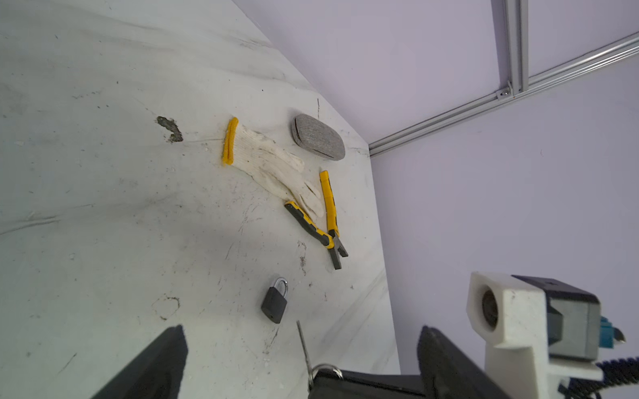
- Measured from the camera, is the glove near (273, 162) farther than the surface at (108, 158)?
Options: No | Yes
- Yes
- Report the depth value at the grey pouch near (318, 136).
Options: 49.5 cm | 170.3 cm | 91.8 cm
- 49.5 cm
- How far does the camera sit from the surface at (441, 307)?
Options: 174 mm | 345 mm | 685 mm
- 685 mm
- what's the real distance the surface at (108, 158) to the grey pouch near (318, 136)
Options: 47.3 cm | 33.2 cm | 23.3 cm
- 33.2 cm
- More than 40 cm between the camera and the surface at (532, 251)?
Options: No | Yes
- Yes
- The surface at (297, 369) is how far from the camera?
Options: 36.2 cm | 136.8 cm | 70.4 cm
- 36.2 cm
